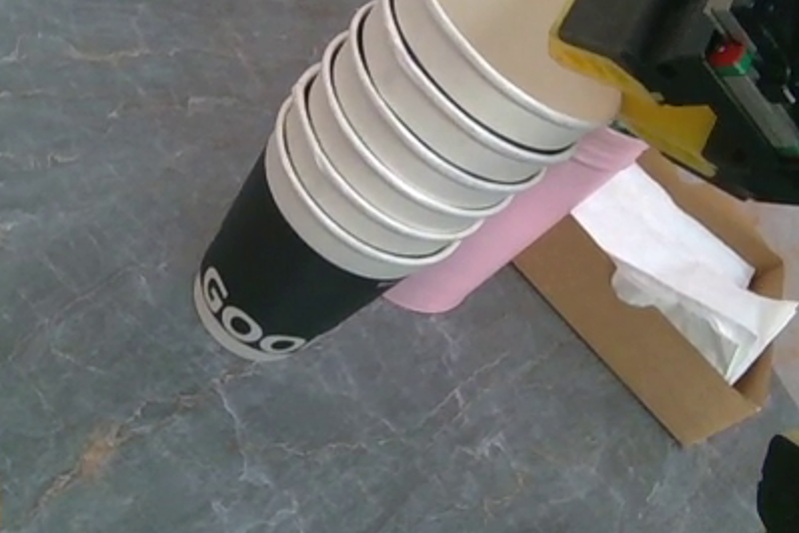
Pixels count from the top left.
estimated depth of the white-lined paper cup at pixel (x=351, y=153):
261 mm
the white-lined paper cup at pixel (x=351, y=153) lateral offset from jaws:
7 mm to the left
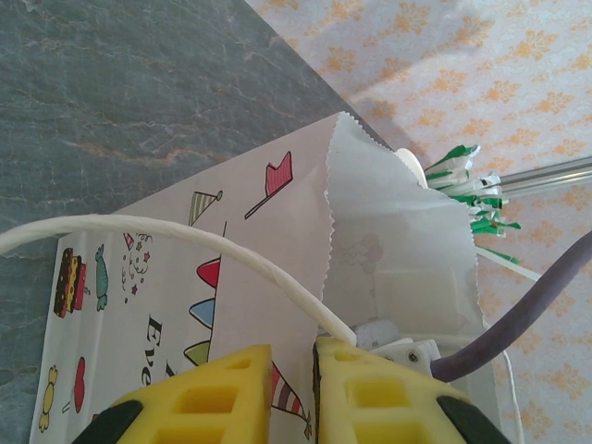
estimated depth of the paper bag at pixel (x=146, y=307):
155 mm
the paper bag lateral offset from jaws:
64 mm to the left
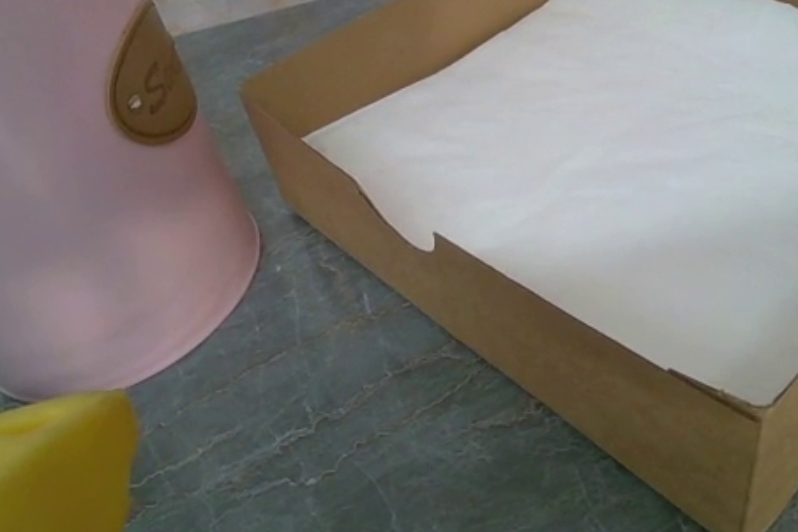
estimated depth of the thin white sheet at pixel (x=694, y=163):
229 mm
the brown cardboard carrier lateral offset from jaws:
49 mm to the right
